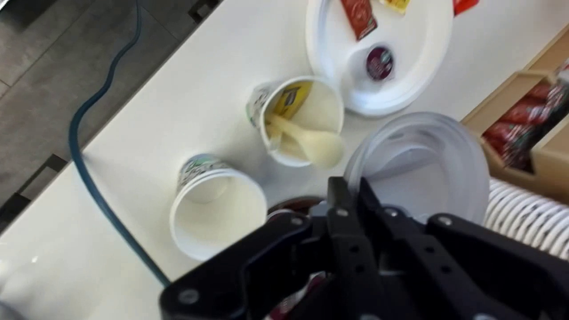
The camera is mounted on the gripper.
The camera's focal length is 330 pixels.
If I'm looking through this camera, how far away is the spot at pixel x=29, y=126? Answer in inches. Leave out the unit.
42.6
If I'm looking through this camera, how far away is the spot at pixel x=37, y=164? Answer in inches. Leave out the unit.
44.2
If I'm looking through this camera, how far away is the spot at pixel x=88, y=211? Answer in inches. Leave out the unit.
14.8
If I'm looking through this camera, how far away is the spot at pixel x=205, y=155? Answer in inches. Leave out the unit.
15.5
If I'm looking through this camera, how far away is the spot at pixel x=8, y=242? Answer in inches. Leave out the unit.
14.0
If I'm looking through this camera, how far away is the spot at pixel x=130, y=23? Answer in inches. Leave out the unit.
42.9
